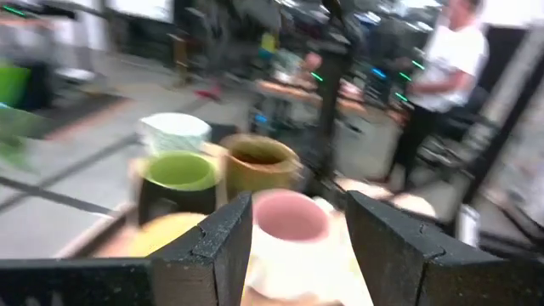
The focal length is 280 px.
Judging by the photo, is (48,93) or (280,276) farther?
(48,93)

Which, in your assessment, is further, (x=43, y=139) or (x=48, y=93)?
(x=48, y=93)

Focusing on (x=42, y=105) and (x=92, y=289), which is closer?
(x=92, y=289)

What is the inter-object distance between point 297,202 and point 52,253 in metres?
1.837

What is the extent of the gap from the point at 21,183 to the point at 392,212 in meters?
2.768

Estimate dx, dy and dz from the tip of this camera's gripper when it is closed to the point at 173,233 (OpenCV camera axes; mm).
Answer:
(-102, 53, 140)

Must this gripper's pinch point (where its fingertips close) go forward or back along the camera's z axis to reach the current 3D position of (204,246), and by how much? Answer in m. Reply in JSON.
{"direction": "back", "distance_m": 0.047}

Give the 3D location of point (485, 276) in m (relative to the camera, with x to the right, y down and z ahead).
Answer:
(0.034, 0.020, 0.044)

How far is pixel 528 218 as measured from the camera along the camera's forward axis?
8.249 ft

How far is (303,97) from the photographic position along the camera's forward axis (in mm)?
2279

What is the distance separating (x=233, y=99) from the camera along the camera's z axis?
4.815 m

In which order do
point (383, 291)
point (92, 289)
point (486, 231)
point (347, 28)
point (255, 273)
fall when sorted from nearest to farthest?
1. point (92, 289)
2. point (383, 291)
3. point (255, 273)
4. point (347, 28)
5. point (486, 231)

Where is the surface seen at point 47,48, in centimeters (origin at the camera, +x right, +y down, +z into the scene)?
(-270.6, -125.9, 323.6)

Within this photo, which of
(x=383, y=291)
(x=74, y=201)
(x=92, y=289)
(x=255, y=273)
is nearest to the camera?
(x=92, y=289)

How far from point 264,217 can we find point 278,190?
0.160 ft

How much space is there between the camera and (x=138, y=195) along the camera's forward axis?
12.28 inches

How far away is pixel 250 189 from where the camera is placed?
362mm

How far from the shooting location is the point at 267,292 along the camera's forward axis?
30.1 centimetres

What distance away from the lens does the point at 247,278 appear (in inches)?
11.17

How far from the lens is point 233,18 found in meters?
0.402

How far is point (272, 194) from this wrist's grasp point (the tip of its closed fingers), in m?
0.243

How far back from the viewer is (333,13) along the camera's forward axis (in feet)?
1.699

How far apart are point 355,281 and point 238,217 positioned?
22.22 inches

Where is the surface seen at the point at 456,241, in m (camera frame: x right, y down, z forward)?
(0.043, 0.021, 0.065)

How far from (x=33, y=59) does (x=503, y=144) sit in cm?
428.9

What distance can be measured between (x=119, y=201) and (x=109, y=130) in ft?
4.626

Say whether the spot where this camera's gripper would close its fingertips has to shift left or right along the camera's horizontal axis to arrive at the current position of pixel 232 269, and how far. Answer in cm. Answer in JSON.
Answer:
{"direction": "left", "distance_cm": 2.1}
